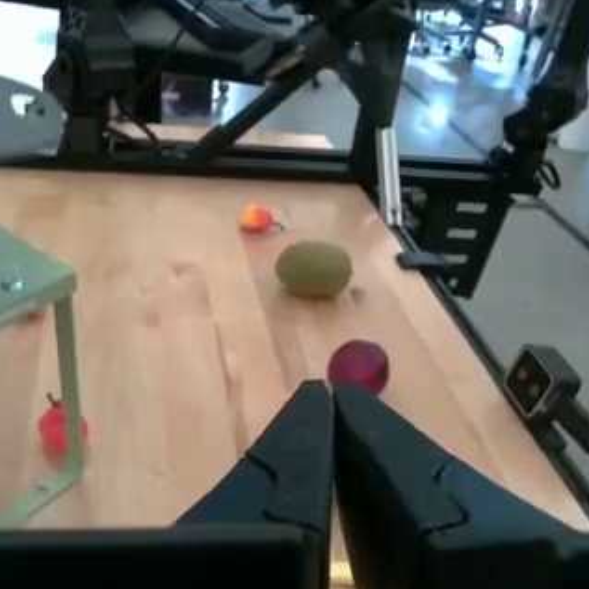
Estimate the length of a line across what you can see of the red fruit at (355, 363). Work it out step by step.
True size ≈ 4.4 cm
Endpoints: (331, 358), (389, 371)
Size in pixels = √((389 − 331)² + (371 − 358)²) = 59 px
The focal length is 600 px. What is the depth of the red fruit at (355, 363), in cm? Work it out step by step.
Distance from the camera = focal length × true size ÷ size in pixels = 600 × 4.4 ÷ 59 = 44.7 cm
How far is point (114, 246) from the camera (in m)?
0.609
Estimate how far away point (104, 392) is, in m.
0.441
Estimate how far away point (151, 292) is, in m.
0.551
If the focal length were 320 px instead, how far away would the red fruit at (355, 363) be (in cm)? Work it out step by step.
Distance from the camera = focal length × true size ÷ size in pixels = 320 × 4.4 ÷ 59 = 23.9 cm
